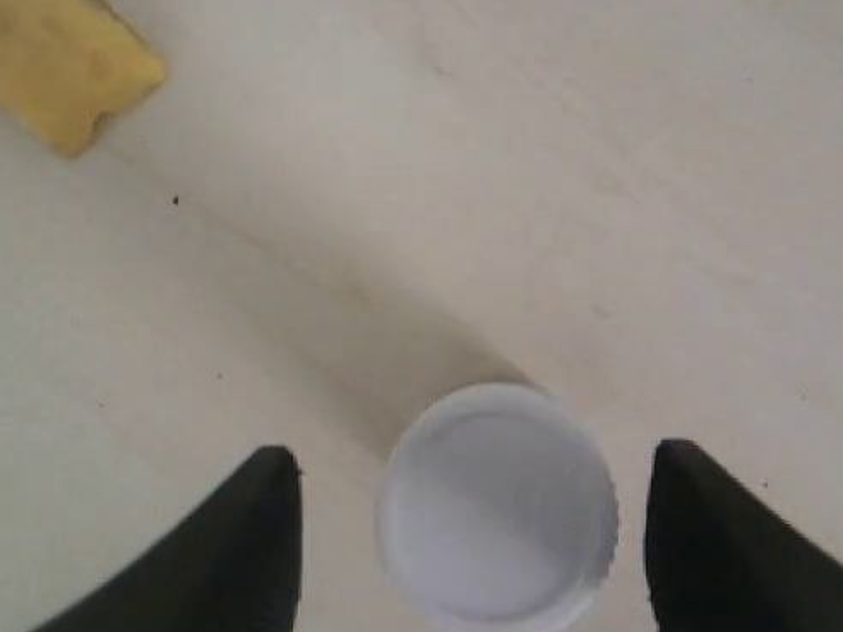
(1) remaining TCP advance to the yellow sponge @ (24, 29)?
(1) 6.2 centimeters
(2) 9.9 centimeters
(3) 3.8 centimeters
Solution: (2) 9.9 centimeters
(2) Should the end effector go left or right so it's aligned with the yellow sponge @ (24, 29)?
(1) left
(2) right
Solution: (1) left
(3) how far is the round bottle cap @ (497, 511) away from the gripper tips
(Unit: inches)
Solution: 0.2 inches.
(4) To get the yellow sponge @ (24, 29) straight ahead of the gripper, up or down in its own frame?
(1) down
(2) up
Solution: (2) up
